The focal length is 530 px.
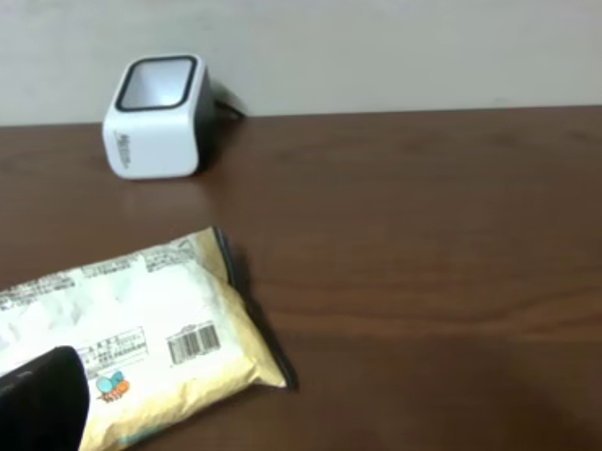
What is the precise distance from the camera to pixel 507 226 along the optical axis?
39.2cm

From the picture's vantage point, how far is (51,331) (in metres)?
0.284

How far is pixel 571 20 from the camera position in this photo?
50.0cm

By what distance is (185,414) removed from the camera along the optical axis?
0.278 metres

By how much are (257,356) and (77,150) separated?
0.411m

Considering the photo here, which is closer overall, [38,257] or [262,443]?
[262,443]

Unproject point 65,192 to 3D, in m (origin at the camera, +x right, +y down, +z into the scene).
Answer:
(-0.222, -0.032, 0.520)

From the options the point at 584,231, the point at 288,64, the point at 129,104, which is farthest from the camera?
the point at 288,64

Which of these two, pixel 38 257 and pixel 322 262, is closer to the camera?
pixel 322 262

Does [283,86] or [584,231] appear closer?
[584,231]

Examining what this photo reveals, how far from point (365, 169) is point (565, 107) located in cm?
25.0

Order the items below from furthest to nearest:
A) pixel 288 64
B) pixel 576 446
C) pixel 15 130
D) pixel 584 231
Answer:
pixel 15 130 > pixel 288 64 > pixel 584 231 > pixel 576 446

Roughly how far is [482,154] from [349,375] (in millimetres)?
279

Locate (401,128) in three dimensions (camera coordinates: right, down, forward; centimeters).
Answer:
(10.8, -10.3, 55.1)

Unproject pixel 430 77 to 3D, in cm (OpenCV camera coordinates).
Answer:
(14.2, -16.2, 55.8)

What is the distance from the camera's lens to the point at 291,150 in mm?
540

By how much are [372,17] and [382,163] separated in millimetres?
161

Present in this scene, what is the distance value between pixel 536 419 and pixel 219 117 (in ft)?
1.581

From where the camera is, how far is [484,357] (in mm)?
296

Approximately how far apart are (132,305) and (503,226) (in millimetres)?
268

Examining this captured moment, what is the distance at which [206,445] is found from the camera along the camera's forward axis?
0.907 feet

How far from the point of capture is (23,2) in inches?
23.02

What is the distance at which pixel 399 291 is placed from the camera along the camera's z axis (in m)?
0.349
